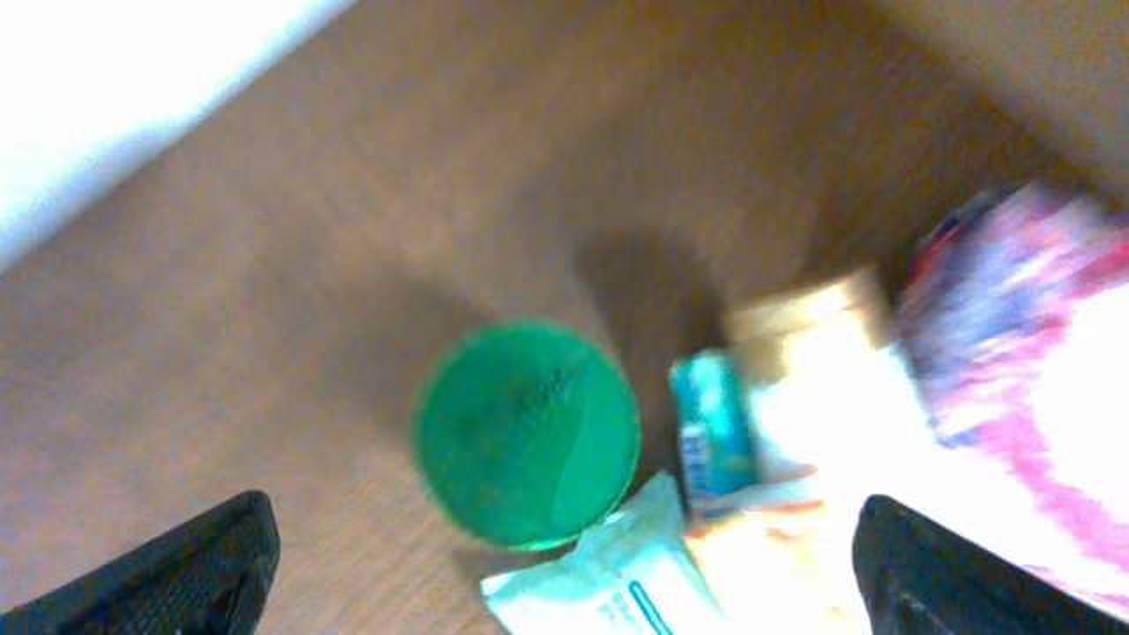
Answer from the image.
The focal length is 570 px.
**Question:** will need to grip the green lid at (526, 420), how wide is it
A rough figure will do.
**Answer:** Approximately 7 centimeters.

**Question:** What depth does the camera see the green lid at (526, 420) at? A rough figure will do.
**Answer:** Looks like 17 centimeters.

